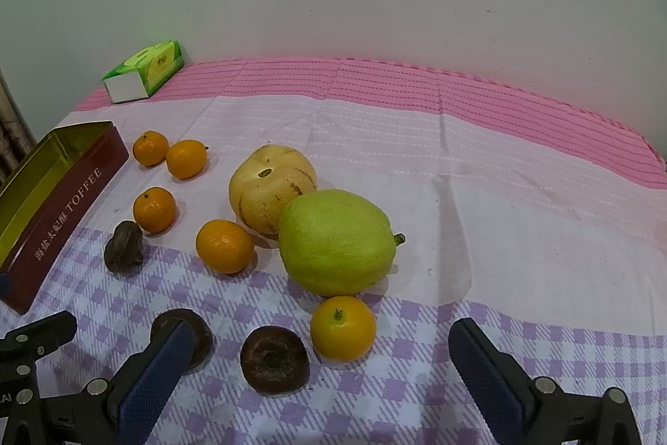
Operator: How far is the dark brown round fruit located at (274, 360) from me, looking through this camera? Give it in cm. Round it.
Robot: 15
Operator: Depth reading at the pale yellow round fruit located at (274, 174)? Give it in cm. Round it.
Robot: 20
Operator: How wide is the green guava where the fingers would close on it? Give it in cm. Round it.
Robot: 7
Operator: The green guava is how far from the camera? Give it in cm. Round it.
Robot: 15
